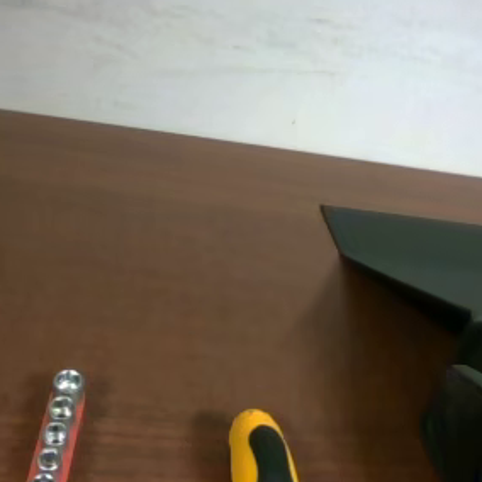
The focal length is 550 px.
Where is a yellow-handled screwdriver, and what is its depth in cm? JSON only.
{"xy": [263, 465], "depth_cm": 24.3}
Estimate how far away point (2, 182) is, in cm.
47.8
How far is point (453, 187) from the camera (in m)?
0.622
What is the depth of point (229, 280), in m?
0.408
